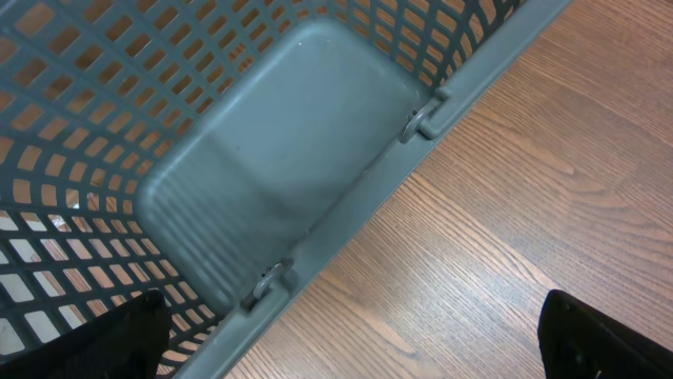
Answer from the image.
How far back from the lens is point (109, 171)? 38.3 cm
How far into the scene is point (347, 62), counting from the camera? 44.6 cm
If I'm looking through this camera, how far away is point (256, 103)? 44.9 cm
